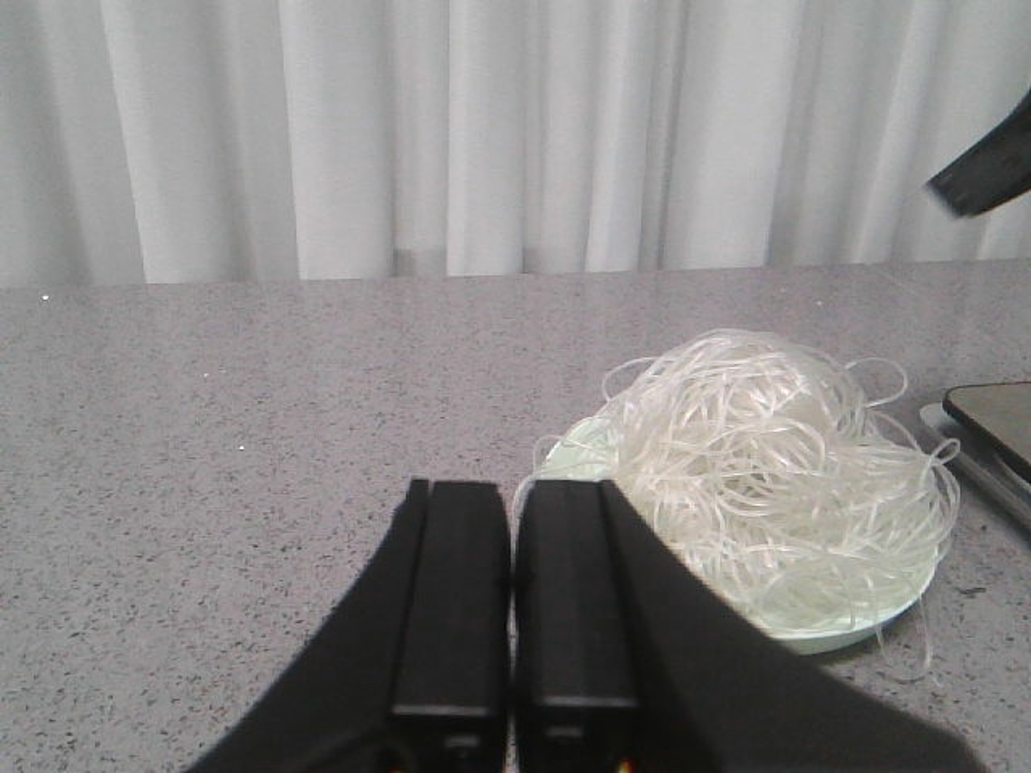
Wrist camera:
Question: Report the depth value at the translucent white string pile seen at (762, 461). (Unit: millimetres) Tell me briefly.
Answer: Close to 336 millimetres.

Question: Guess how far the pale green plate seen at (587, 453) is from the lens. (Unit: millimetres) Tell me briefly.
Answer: It's 435 millimetres away.

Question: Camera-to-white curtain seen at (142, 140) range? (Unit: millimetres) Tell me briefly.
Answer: I'd estimate 646 millimetres.

